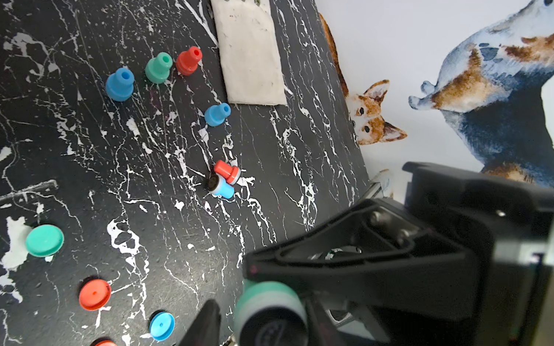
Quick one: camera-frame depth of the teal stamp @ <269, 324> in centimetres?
8.3 cm
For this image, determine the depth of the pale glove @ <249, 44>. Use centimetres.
41.1 cm
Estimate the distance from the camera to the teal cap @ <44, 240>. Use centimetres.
21.1 cm
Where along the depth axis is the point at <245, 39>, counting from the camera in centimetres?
40.7 cm
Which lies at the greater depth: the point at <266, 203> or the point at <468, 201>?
The point at <266, 203>
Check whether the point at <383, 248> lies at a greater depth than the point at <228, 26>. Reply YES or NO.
NO
